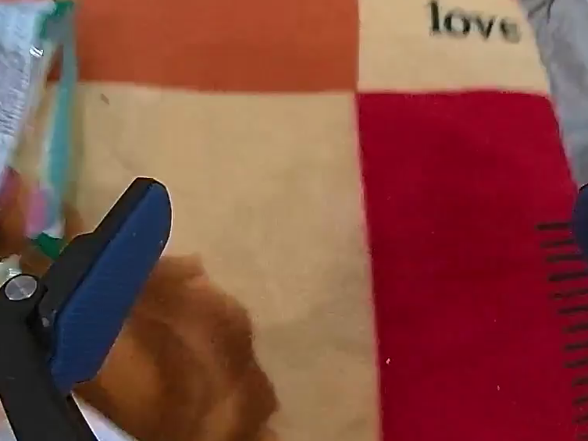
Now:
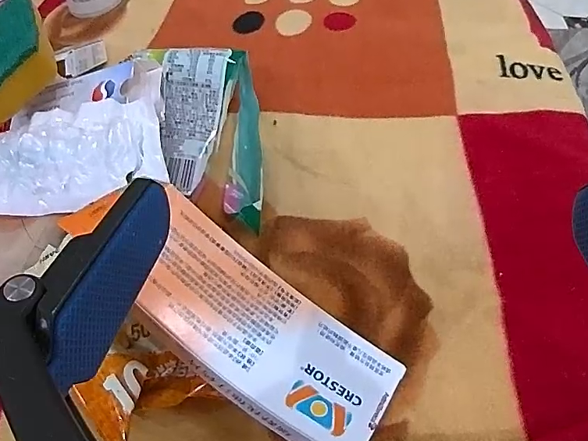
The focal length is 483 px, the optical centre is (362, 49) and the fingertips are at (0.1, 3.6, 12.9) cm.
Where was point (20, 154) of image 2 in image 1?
out of view
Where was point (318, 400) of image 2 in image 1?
out of view
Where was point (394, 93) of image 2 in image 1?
[273, 54]
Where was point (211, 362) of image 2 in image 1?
out of view
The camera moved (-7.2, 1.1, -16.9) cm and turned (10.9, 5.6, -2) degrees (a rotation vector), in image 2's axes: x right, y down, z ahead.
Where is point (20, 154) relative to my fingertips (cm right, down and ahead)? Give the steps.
Same point in image 1: out of view, so can't triangulate
Estimated depth ≈ 20.1 cm
Right of the camera ≈ -17.8 cm
Down from the camera ≈ 5.5 cm
Offset = (right, down, depth) − fingertips = (-17.8, 5.5, 20.1) − (0.1, 3.6, 12.9) = (-17.9, 1.9, 7.2) cm
Would closing now pinch that exact spot? no
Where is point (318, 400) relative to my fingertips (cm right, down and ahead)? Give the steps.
Same point in image 1: out of view, so can't triangulate
Estimated depth ≈ 15.2 cm
Right of the camera ≈ -1.7 cm
Down from the camera ≈ 13.8 cm
Offset = (right, down, depth) − fingertips = (-1.7, 13.8, 15.2) − (0.1, 3.6, 12.9) = (-1.8, 10.2, 2.3) cm
Would closing now pinch that exact spot? no
